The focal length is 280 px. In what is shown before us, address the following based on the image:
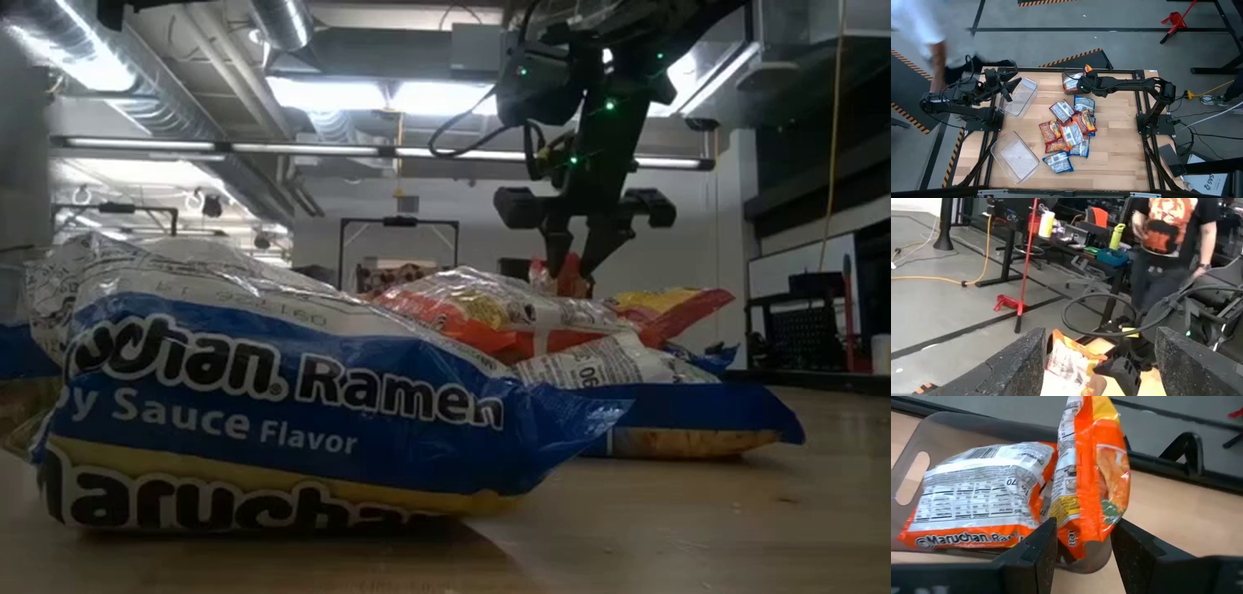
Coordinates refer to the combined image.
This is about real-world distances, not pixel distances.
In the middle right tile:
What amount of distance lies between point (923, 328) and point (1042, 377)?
2.27 m

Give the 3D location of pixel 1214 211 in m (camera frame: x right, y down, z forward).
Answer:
(0.859, -0.495, 1.582)

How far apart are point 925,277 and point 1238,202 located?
350.5 centimetres

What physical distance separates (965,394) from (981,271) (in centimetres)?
342.8

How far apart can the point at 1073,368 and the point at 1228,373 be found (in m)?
0.48

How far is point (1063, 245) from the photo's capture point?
7.772 feet

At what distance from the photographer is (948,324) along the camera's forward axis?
2237 mm

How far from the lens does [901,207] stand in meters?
4.13

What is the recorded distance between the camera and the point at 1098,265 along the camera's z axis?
244.5cm

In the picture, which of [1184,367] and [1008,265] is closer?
[1184,367]

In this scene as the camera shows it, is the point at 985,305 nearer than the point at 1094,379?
No

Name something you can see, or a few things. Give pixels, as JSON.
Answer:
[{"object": "black shirt", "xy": [1175, 216]}]

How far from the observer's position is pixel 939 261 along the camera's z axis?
327.7 cm

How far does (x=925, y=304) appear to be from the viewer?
2406 mm

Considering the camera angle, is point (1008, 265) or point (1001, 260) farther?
point (1001, 260)

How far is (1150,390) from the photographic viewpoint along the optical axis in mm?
706

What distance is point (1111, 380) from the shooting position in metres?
0.71

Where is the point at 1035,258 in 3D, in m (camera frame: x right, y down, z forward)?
(-0.447, -0.550, 4.001)
